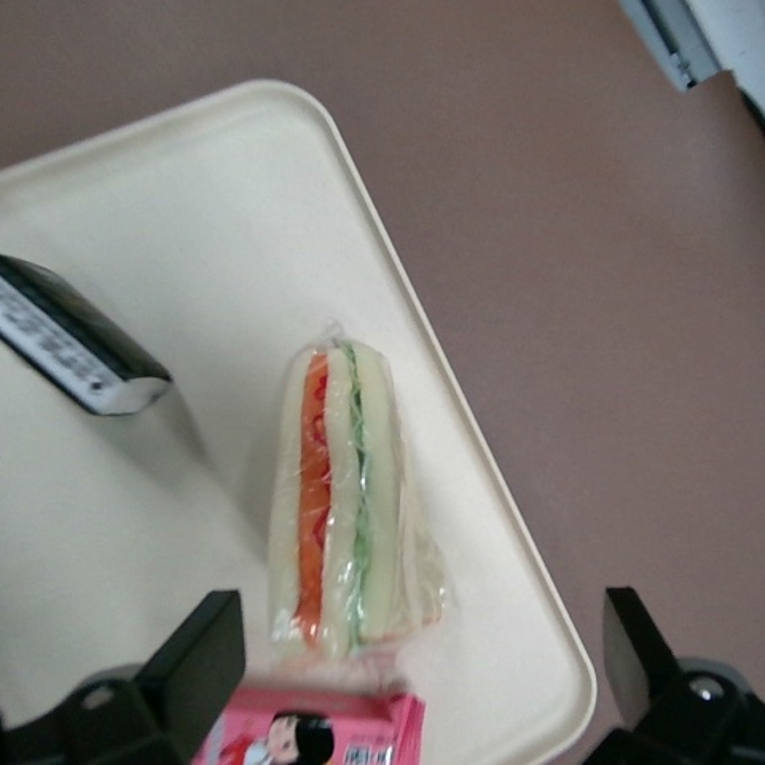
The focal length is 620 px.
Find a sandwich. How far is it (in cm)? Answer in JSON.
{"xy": [346, 498], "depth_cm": 24.4}
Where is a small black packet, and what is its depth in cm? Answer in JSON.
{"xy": [56, 335], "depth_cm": 24.3}
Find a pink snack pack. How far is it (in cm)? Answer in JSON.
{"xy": [321, 733], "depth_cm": 27.7}
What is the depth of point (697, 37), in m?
0.362
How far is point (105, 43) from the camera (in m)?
0.297
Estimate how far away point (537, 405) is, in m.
0.337
